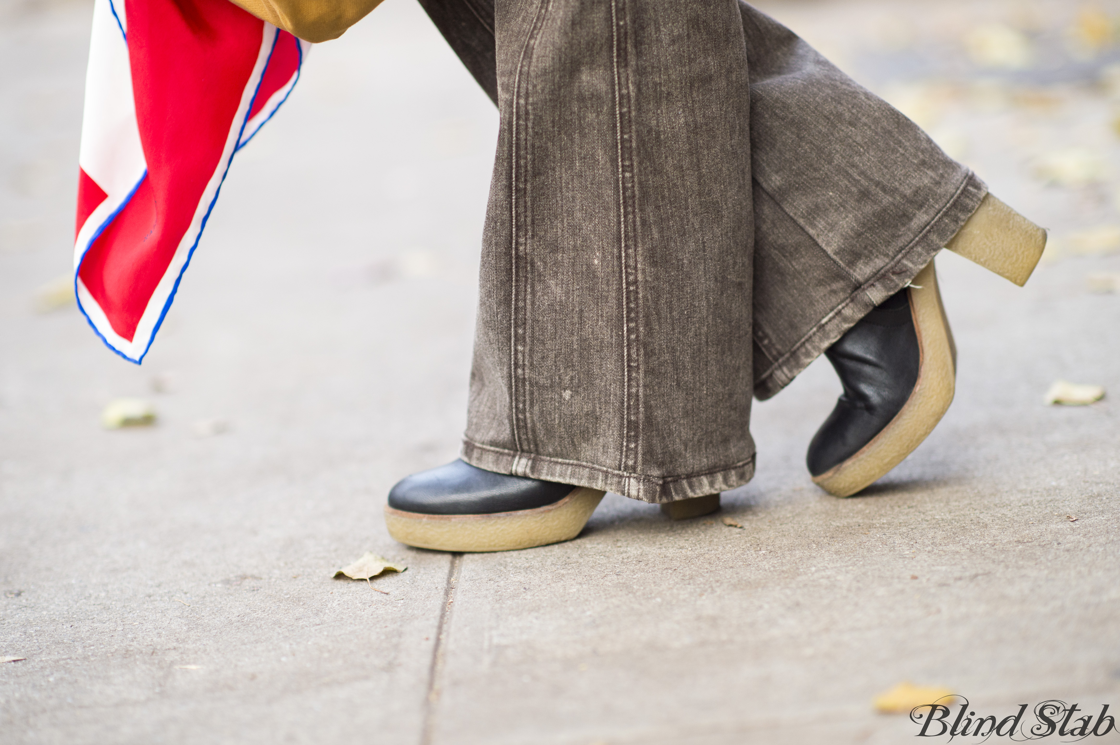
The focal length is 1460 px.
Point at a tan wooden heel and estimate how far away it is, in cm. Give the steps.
Pixel: (1000, 240)
Opposite edges: (963, 225), (1040, 257)
Apparent size = √((1040 − 963)² + (257 − 225)²) = 83 px
Actual size ≈ 6.1 cm
Depth = focal length × actual size / apparent size = 1460 × 6.1 / 83 = 107.3 cm
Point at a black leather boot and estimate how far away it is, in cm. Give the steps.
Pixel: (885, 387)
Opposite edges: (836, 494), (932, 262)
Apparent size = √((932 − 836)² + (494 − 262)²) = 251 px
Actual size ≈ 18.8 cm
Depth = focal length × actual size / apparent size = 1460 × 18.8 / 251 = 109.4 cm
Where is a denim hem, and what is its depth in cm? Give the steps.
Pixel: (607, 475)
Opposite edges: (462, 455), (746, 482)
Apparent size = √((746 − 462)² + (482 − 455)²) = 285 px
Actual size ≈ 21.0 cm
Depth = focal length × actual size / apparent size = 1460 × 21.0 / 285 = 107.6 cm
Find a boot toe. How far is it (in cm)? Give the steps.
Pixel: (472, 491)
Opposite edges: (389, 493), (570, 491)
Apparent size = √((570 − 389)² + (493 − 491)²) = 181 px
Actual size ≈ 13.7 cm
Depth = focal length × actual size / apparent size = 1460 × 13.7 / 181 = 110.5 cm
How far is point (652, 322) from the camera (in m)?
1.032
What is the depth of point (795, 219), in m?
1.069
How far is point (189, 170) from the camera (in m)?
1.085
